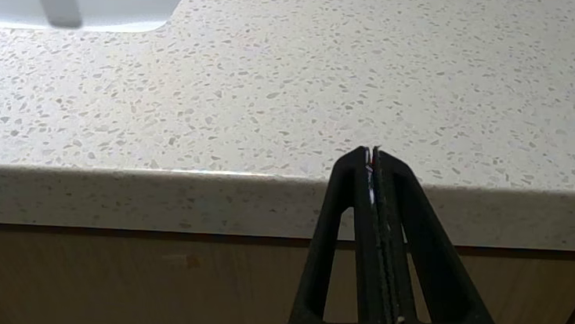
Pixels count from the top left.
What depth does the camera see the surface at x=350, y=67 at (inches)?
Around 11.4 in
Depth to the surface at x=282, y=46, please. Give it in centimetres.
Around 31.0 cm
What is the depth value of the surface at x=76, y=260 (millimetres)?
Around 290 mm
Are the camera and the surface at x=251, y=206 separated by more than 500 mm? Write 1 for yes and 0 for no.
0
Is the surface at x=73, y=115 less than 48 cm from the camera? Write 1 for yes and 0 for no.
1
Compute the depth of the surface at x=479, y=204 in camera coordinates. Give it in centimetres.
Around 21.5 cm
